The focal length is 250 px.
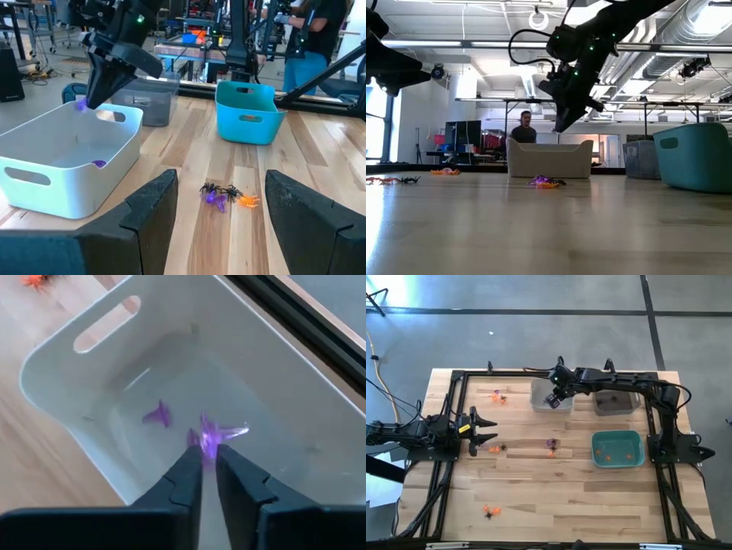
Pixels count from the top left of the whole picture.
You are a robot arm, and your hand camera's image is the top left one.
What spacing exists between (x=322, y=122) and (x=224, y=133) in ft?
1.048

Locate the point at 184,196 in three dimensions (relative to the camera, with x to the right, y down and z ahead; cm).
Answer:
(0.3, 8.4, 35.8)

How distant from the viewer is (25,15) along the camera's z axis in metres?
3.766

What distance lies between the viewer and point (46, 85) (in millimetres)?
3667

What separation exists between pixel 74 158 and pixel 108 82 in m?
0.162

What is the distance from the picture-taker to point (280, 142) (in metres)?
0.523

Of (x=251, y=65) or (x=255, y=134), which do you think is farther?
(x=251, y=65)

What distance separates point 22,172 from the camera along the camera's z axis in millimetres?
300

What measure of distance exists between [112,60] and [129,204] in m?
0.292

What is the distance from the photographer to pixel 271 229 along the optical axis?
1.001ft

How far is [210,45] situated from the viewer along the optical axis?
1.763 m

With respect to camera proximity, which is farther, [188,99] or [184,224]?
[188,99]

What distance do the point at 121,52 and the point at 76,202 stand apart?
181mm

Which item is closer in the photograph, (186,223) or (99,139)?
(186,223)

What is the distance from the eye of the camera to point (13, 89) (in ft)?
9.949

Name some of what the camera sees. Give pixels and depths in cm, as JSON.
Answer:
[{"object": "teal bin", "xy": [245, 115], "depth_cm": 46.1}]

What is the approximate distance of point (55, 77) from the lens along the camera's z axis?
399.0 cm

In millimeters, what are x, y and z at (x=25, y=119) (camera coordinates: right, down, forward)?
(-1609, -191, 2643)
